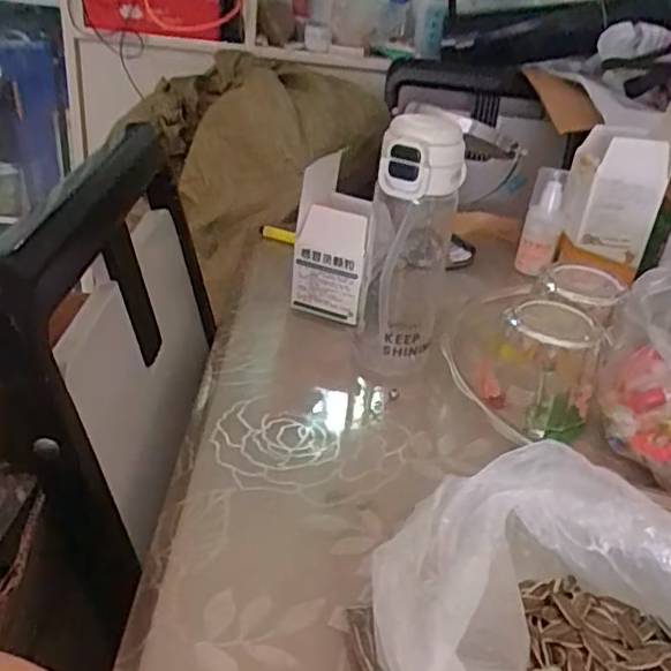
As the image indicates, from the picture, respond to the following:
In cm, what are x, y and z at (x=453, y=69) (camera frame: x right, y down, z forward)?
(24.5, -55.2, 143.0)

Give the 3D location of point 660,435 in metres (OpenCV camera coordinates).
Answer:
(0.252, 0.077, 0.535)

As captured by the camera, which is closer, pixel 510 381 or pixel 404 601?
pixel 404 601

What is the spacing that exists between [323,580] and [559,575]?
0.138 meters

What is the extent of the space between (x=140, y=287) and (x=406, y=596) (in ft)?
1.193

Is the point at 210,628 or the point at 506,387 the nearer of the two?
the point at 210,628

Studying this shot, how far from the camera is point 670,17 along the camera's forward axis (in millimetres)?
1319

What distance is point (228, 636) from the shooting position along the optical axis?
0.378 m

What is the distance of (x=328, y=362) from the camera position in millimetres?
697

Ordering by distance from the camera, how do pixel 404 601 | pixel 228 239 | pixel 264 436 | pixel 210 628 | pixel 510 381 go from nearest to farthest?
pixel 404 601 → pixel 210 628 → pixel 264 436 → pixel 510 381 → pixel 228 239

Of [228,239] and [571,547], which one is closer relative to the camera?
[571,547]

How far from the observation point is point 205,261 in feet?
3.622

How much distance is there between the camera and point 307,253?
71.0 cm

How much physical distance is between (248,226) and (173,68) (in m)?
0.799

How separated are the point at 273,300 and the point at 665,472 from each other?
1.338 feet

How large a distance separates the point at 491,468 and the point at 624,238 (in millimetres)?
582

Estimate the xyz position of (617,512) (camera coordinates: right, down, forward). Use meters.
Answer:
(0.143, 0.090, 0.349)

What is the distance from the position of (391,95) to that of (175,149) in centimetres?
48.2

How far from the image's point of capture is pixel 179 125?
3.814 feet

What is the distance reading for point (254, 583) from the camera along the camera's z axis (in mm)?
409

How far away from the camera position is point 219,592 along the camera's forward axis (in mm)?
403

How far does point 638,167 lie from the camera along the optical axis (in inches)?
31.86

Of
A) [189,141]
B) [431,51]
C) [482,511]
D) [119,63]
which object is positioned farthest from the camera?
[431,51]
